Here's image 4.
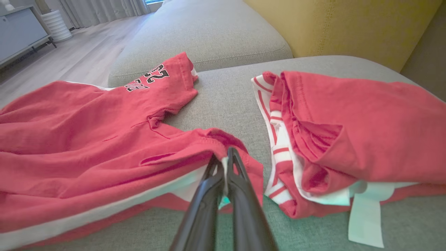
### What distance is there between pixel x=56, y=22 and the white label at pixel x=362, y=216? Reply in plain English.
Around 3570 mm.

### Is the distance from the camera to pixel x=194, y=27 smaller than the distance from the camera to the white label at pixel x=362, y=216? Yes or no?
No.

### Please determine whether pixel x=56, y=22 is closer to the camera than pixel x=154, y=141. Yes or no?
No.

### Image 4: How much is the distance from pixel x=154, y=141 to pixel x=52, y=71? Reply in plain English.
Approximately 2176 mm.

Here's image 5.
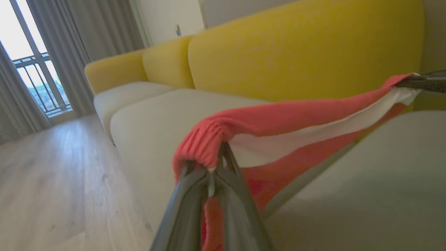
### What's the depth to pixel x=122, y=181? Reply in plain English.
Depth: 1145 mm.

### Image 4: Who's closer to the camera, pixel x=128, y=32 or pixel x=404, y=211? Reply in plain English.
Looks like pixel x=404, y=211.

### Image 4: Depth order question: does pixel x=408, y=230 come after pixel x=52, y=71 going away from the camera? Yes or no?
No.

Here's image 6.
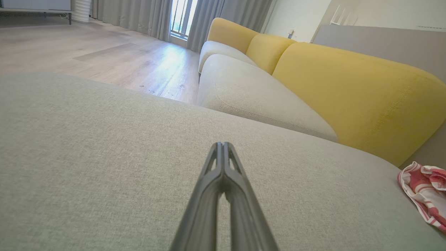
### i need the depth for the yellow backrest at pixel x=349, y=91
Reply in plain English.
Roughly 786 mm.

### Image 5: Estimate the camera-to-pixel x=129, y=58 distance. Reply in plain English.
Maybe 2296 mm.

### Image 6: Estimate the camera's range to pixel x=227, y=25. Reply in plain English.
Maybe 2527 mm.

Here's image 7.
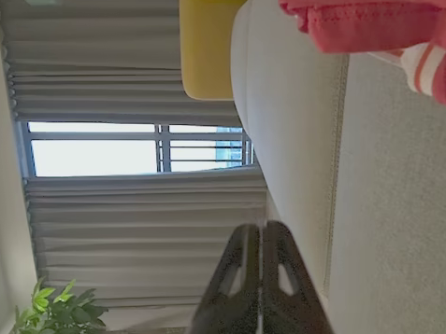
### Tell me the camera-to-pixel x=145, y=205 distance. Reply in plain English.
Its depth is about 4039 mm.

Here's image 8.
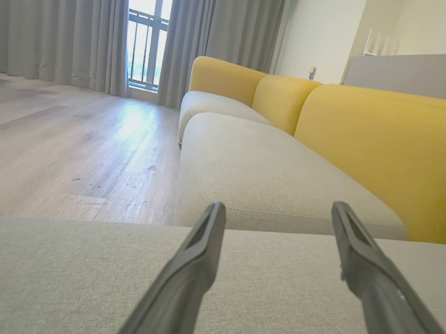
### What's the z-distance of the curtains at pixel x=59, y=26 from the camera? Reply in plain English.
Close to 3228 mm.

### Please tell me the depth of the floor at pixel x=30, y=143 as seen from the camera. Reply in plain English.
Close to 1560 mm.

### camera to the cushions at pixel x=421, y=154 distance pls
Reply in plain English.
681 mm.

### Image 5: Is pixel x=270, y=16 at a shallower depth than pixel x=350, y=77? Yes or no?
No.

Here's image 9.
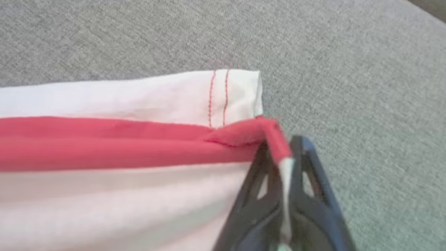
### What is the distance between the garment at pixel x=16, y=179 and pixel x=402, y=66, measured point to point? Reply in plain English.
They're about 153 mm apart.

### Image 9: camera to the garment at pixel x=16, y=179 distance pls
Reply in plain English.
I'd estimate 133 mm.

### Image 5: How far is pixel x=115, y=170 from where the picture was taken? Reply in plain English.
Depth: 1269 mm.

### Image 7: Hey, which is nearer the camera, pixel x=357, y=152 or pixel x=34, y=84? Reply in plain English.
The nearer one is pixel x=357, y=152.

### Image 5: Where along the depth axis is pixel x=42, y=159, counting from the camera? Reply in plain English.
Roughly 1694 mm.

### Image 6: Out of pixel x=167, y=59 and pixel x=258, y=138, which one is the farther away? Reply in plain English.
Pixel x=167, y=59 is deeper.

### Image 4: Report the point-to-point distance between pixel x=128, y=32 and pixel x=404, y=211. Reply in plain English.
Roughly 2786 mm.

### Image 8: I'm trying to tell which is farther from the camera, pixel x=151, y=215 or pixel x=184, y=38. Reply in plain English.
That's pixel x=184, y=38.

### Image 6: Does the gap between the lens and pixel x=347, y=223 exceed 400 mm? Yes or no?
No.

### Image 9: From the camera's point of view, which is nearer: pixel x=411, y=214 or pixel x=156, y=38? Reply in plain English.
The nearer one is pixel x=411, y=214.

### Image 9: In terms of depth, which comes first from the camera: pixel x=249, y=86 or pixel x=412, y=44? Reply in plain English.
Looks like pixel x=249, y=86.

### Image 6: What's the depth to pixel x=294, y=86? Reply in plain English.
That's 1233 mm.

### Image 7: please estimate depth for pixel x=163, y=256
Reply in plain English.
4147 mm from the camera.

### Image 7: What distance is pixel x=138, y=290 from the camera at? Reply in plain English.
Its depth is about 4211 mm.

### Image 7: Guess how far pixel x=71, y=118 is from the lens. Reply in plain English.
Depth: 3838 mm.

